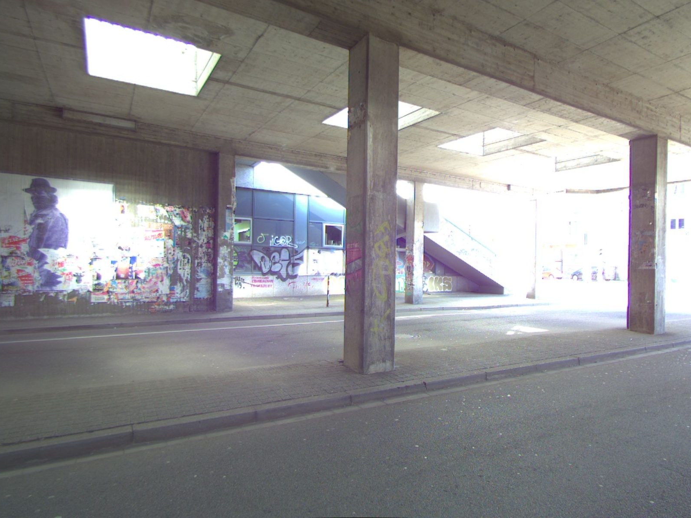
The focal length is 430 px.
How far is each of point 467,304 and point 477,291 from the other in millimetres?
4553

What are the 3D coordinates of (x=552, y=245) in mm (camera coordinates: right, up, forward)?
(26901, 1715, 54198)

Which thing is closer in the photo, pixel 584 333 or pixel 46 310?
pixel 584 333

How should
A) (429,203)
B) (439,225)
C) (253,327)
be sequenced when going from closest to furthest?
(253,327), (429,203), (439,225)

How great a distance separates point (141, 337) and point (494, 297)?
1390 centimetres

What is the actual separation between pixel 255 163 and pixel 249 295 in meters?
4.86

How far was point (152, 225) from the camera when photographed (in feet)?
38.6

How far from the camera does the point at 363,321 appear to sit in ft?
17.3

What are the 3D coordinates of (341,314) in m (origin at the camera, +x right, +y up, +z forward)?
(-0.05, -0.70, 5.60)

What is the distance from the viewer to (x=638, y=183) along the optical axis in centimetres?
888

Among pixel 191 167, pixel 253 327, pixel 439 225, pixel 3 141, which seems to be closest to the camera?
pixel 253 327

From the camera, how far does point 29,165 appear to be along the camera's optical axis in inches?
412

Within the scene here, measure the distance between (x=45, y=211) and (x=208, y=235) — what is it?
12.5 feet

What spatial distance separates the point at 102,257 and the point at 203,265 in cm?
249

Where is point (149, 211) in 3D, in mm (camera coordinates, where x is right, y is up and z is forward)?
(-5284, 1226, 11723)

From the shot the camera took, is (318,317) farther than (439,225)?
No

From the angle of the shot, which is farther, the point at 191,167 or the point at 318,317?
the point at 191,167

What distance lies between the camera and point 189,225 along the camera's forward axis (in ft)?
40.2

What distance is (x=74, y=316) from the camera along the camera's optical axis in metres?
10.6

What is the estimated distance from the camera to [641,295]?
8.80 m

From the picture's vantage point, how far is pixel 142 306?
1164 centimetres

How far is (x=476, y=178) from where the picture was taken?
688 inches

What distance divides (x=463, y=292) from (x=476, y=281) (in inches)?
119
